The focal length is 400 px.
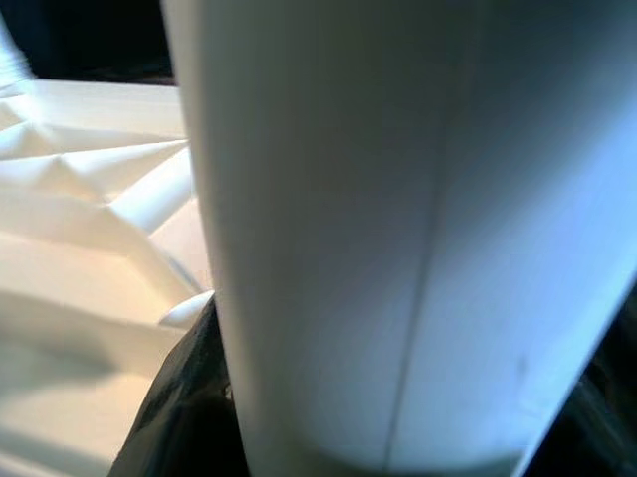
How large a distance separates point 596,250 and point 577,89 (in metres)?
0.020

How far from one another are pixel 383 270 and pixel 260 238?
17 millimetres

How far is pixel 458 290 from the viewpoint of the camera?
0.167ft

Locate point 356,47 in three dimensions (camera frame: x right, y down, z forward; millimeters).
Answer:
(4, -21, 44)

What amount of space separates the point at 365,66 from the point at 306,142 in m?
0.011

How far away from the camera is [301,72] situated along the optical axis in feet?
0.152

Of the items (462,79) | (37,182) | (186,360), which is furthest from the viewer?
(37,182)

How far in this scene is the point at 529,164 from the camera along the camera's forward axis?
4.6cm

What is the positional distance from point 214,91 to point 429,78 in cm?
2.7

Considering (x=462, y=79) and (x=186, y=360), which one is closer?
(x=462, y=79)

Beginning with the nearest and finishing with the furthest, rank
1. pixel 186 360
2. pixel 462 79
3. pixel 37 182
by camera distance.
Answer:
pixel 462 79
pixel 186 360
pixel 37 182

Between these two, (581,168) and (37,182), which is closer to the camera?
(581,168)

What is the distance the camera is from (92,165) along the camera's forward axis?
0.742ft

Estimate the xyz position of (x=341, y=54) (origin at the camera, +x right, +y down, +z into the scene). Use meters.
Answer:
(0.003, -0.020, 0.044)

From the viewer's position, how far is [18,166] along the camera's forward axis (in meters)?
0.214

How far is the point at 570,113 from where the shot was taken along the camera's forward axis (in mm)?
45

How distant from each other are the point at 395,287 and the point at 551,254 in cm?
2.0

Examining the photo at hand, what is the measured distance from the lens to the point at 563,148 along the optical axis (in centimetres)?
4.6

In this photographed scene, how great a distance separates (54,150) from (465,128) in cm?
28.6

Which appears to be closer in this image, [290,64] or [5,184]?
[290,64]

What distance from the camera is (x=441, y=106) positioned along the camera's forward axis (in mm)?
43

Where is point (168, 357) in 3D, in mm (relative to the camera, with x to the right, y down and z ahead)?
(-26, 22, 70)

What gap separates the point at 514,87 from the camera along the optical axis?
0.043 metres
